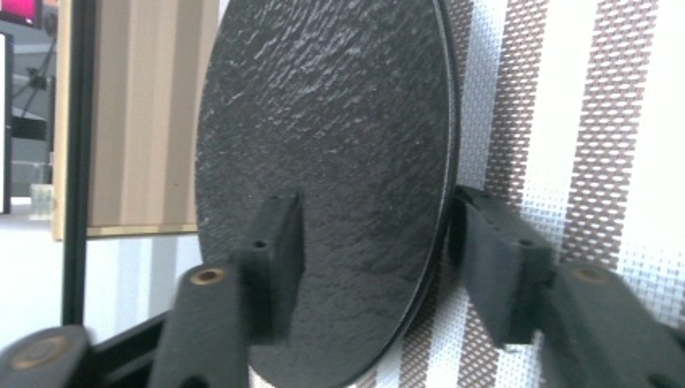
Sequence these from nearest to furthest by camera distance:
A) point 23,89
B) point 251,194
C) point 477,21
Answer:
point 477,21, point 251,194, point 23,89

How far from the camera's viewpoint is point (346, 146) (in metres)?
0.138

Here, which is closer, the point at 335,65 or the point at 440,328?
the point at 440,328

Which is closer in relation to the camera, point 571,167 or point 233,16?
point 571,167

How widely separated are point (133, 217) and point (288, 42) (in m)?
1.147

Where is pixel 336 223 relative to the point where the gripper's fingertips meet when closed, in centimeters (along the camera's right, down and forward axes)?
(-1.2, 0.5, 2.8)

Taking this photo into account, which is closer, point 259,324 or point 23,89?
point 259,324

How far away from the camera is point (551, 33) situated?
89 millimetres

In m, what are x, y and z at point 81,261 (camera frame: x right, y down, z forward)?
(-0.594, 0.154, 0.789)

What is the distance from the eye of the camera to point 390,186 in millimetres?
115

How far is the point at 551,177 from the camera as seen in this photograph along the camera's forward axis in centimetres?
8.9

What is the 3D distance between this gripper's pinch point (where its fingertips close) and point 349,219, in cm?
2.3

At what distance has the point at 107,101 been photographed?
103.2 centimetres

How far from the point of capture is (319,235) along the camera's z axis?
0.146 m

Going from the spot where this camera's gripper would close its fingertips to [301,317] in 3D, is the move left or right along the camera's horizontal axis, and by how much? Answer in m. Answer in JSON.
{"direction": "left", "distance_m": 0.027}

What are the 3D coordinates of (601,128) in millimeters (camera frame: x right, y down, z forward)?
(60, -15, 80)

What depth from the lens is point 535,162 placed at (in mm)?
92

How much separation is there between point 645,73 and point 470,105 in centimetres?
4.1

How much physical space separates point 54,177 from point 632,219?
1.258 metres

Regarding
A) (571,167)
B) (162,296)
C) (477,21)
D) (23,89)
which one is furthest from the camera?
(23,89)

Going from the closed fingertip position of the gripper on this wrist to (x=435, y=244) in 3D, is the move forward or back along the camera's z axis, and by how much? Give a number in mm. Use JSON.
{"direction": "back", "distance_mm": 34}

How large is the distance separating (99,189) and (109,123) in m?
0.200

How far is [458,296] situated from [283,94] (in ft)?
0.414

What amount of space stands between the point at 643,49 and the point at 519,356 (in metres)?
0.078

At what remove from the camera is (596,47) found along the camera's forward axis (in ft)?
0.267

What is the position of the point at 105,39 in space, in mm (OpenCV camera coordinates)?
(-689, -446, 1008)

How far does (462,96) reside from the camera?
0.109 m
